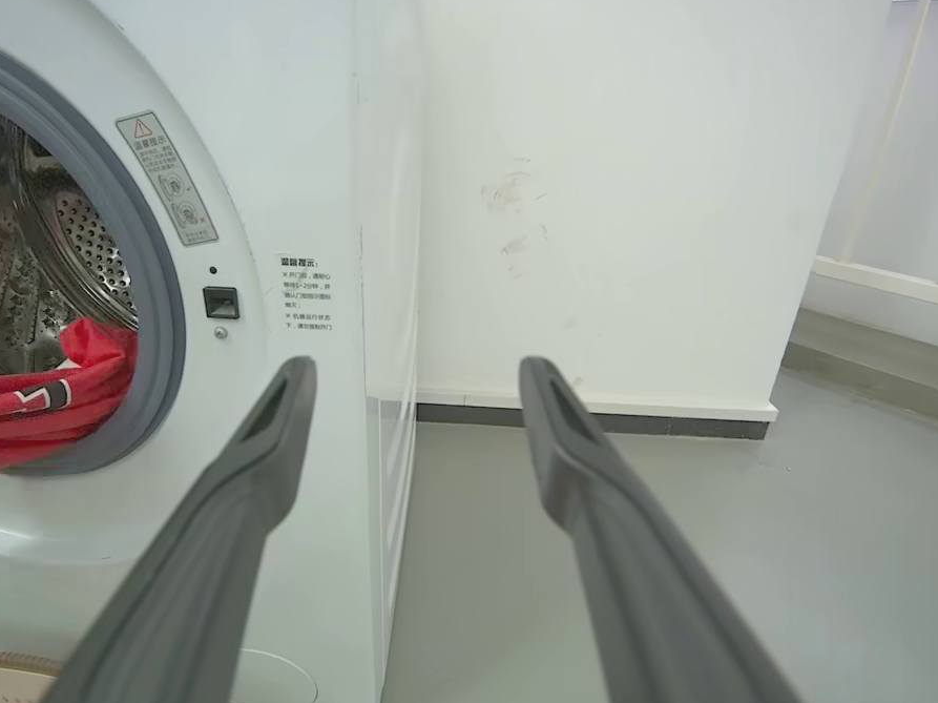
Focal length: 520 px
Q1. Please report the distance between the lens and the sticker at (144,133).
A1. Approx. 308 mm.

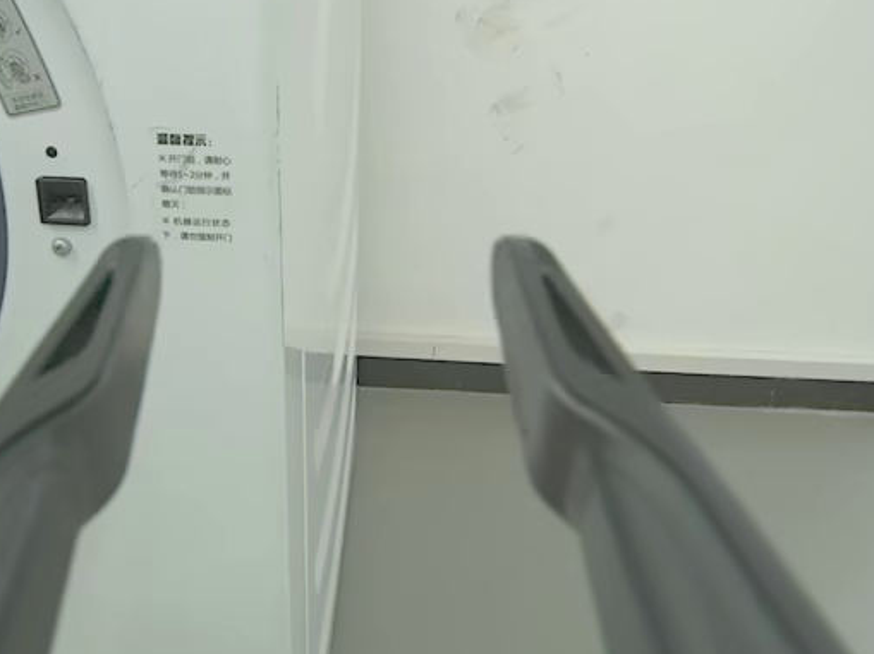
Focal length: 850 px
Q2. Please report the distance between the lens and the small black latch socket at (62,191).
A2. Approx. 373 mm.

